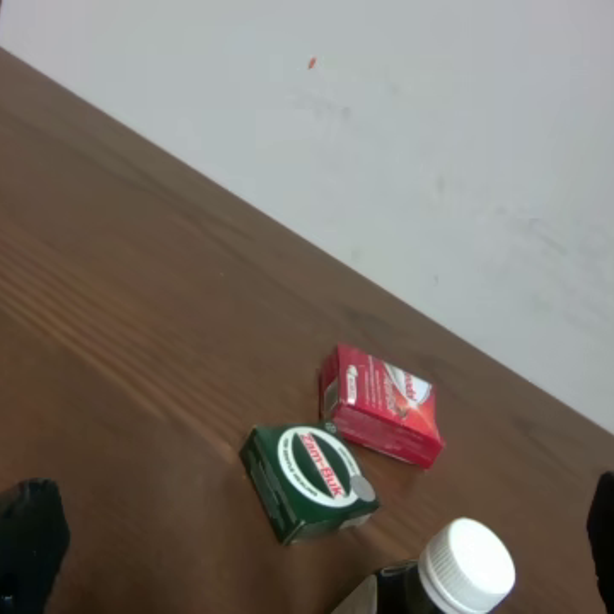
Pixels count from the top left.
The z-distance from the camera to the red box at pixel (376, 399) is 0.38 metres.
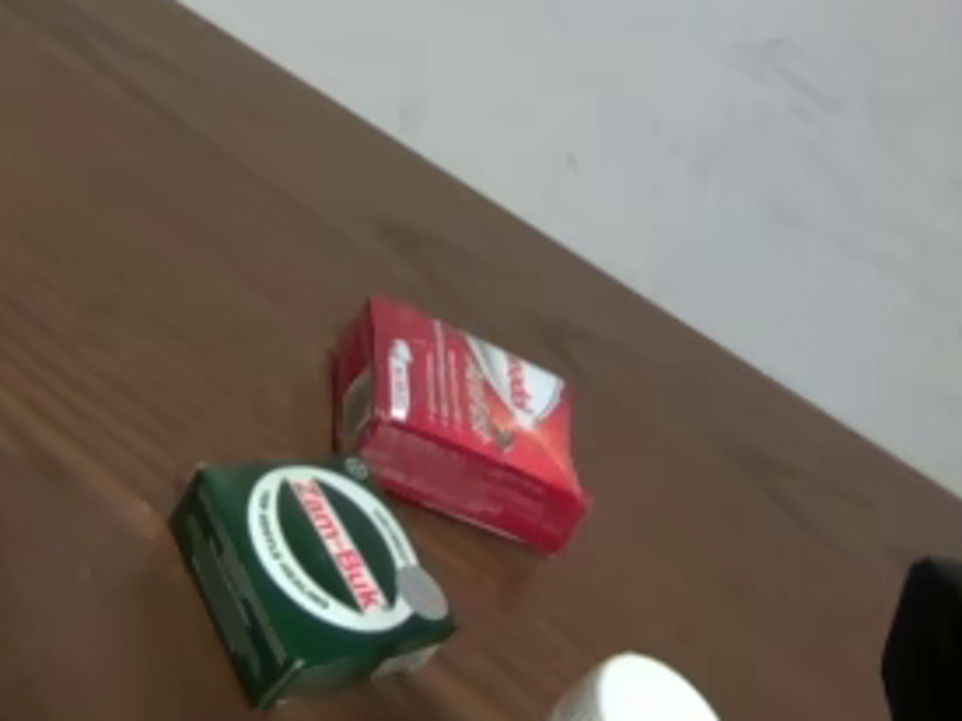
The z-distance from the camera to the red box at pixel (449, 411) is 0.38 metres.
